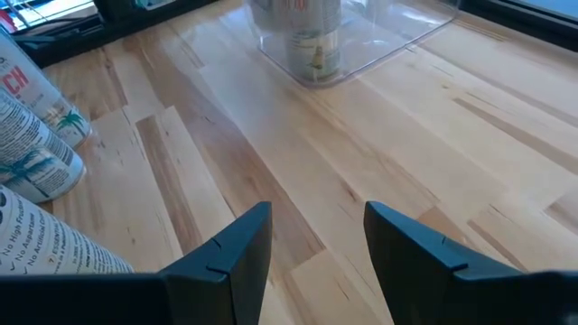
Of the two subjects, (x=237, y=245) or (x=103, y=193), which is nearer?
(x=237, y=245)

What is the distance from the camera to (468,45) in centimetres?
32.1

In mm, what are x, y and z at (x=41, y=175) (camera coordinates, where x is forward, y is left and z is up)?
(238, 208, -11)

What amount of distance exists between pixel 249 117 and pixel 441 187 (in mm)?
184

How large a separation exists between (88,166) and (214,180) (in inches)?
5.30

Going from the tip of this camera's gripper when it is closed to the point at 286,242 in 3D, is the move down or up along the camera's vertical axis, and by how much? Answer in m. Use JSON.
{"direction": "down", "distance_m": 0.038}

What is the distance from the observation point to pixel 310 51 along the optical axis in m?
0.286

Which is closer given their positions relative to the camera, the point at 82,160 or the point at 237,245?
the point at 237,245

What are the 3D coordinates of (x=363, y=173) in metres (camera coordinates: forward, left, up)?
(0.236, -0.055, -0.009)

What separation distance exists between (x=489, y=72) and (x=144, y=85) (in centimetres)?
38.5

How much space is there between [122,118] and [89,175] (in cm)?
7.8

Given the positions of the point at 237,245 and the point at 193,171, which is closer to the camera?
the point at 237,245

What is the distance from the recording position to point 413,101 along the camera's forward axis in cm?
27.9

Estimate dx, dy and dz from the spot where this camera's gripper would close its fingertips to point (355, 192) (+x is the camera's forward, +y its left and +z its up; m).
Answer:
(0.117, -0.036, -0.005)

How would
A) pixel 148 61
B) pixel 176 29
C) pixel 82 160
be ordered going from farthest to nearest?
1. pixel 176 29
2. pixel 148 61
3. pixel 82 160

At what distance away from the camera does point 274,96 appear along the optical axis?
0.312 m

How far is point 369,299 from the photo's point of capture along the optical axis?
7.01 inches

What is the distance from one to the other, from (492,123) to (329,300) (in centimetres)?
20.3

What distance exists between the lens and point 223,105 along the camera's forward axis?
0.314 meters

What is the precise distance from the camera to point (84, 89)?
0.370 m

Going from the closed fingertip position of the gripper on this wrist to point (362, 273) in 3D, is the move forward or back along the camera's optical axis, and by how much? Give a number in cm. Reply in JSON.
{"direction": "forward", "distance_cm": 7.9}

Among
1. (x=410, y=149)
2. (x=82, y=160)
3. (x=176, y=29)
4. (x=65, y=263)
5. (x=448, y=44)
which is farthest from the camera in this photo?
(x=176, y=29)

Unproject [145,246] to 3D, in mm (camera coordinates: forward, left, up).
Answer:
(220, 113, -63)

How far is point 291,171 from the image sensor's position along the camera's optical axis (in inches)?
9.73

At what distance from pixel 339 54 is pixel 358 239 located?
7.76 inches

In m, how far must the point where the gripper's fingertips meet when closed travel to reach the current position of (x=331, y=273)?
0.099

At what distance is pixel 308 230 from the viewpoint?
0.212 m
